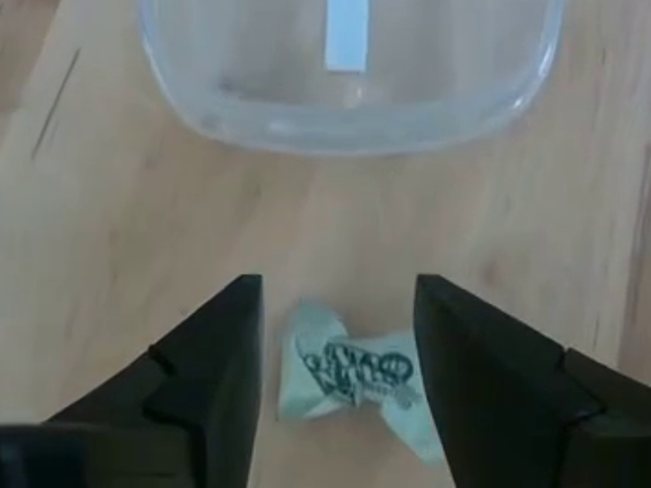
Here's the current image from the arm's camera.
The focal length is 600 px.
vertical aim offset for the little packet at pixel 350,378, gripper frame ... Down: 0.033 meters
axial distance tip to the little packet at pixel 350,378 ... 0.023 meters
